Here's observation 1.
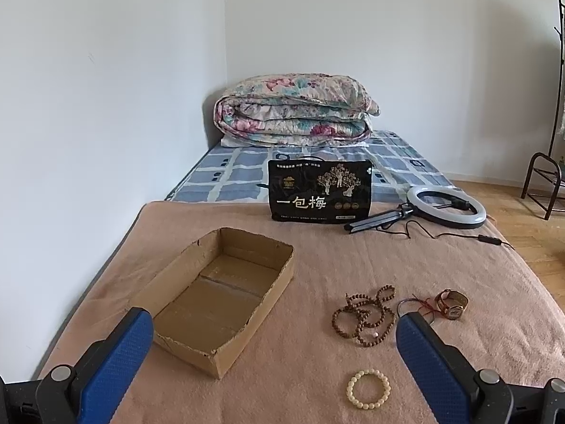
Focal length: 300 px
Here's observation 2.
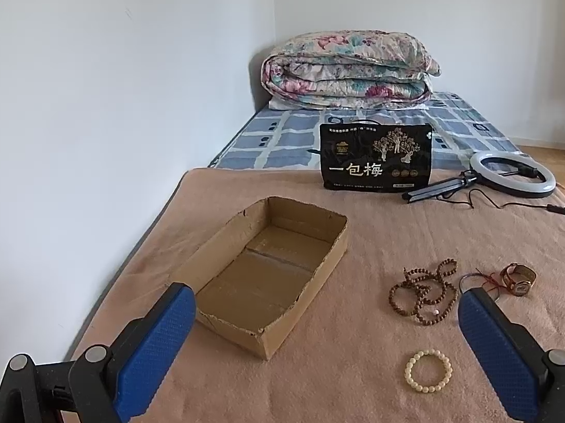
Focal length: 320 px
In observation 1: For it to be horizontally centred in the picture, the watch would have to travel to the left.
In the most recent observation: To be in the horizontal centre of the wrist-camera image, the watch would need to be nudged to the left.
